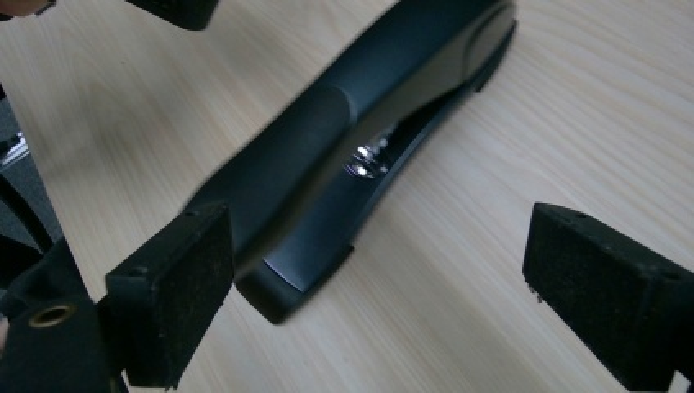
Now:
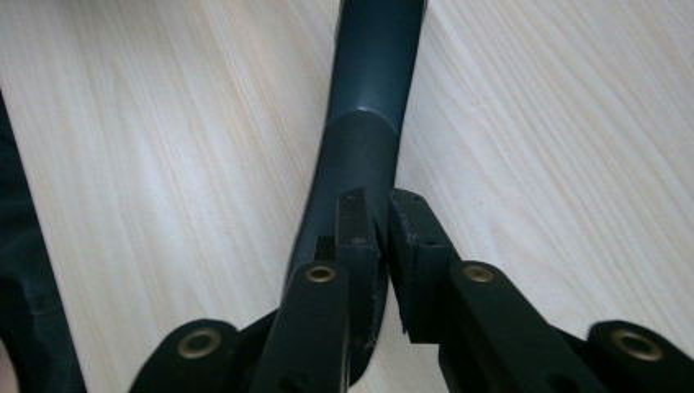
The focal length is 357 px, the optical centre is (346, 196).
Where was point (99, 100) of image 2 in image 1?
hidden
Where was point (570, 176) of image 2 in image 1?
[665, 205]
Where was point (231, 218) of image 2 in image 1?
[307, 348]
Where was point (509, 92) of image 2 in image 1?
[558, 133]
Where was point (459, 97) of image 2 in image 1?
[505, 154]
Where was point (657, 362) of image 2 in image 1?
on the gripper
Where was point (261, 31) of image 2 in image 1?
hidden
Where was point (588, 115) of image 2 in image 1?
[659, 131]
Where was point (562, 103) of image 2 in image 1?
[622, 127]
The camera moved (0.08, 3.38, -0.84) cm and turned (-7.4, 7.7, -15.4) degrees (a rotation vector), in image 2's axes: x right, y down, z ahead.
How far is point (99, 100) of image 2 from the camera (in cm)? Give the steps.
Match in image 1: hidden, so can't triangulate
Estimated depth ≈ 22.4 cm
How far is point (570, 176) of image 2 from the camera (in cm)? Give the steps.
Match in image 1: (665, 205)
Lens distortion: small
Without the rotation = (665, 205) rotated by (7.4, -7.7, 15.4) degrees = (580, 230)
Shift in y = 230 − 176 = 54 px
Pixels from centre = 230 − 196 = 34 px
Depth = (focal length × move down − pixels from centre × move ahead) ÷ shift = (357 × 3.38 − 34 × (-0.84)) ÷ 54 = (1206.66 − (-28.56)) ÷ 54 = 1235.22 ÷ 54 = 22.9 cm
